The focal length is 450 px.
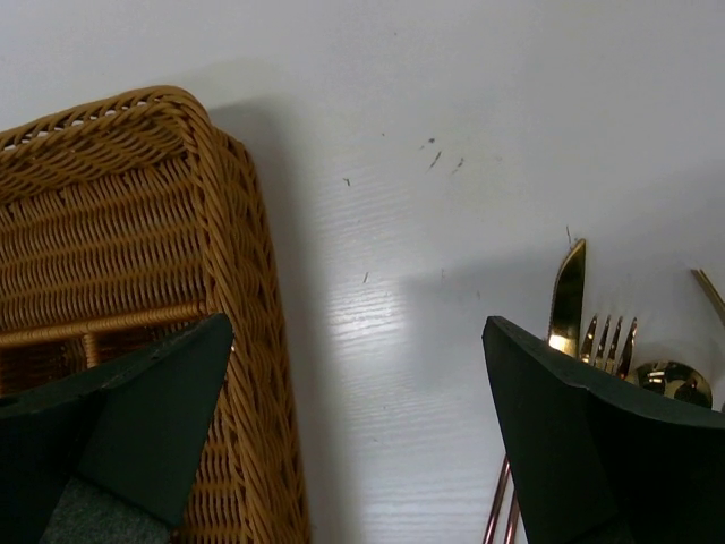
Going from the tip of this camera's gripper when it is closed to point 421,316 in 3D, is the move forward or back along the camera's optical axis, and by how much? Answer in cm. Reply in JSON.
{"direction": "forward", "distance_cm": 10.9}

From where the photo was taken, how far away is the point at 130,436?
0.09m

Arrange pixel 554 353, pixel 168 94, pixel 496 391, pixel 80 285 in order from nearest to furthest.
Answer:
pixel 554 353 → pixel 496 391 → pixel 168 94 → pixel 80 285

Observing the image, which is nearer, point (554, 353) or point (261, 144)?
point (554, 353)

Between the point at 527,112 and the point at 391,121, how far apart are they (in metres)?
0.08

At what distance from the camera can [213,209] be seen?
0.23 metres

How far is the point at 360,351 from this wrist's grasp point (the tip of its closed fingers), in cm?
12.4

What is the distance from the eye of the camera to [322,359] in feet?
0.91

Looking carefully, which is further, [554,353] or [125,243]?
[125,243]

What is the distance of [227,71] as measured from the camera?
30.0cm

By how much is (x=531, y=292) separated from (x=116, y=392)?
0.679 feet

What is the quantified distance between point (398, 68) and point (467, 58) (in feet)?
0.13

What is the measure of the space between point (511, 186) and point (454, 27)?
0.10 metres

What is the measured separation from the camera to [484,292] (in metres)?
0.25

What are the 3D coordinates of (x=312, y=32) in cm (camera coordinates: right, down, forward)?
(-3.9, -15.1, 28.2)

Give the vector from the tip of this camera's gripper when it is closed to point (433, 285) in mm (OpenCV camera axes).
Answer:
(41, -10, 107)

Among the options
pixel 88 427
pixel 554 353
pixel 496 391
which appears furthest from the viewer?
pixel 496 391

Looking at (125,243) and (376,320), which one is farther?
(125,243)

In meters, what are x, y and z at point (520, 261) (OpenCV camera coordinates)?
(0.081, -0.004, 0.242)

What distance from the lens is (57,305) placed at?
1.085ft

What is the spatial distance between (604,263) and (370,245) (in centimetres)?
12.8

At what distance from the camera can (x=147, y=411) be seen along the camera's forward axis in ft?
0.31

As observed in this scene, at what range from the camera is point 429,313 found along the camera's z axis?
257 mm

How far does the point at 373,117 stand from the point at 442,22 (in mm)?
67

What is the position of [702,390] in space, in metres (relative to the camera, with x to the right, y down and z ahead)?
(0.153, 0.056, 0.203)

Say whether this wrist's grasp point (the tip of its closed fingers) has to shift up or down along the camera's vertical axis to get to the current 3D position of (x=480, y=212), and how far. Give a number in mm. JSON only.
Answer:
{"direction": "up", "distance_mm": 51}

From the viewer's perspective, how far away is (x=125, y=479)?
0.09m
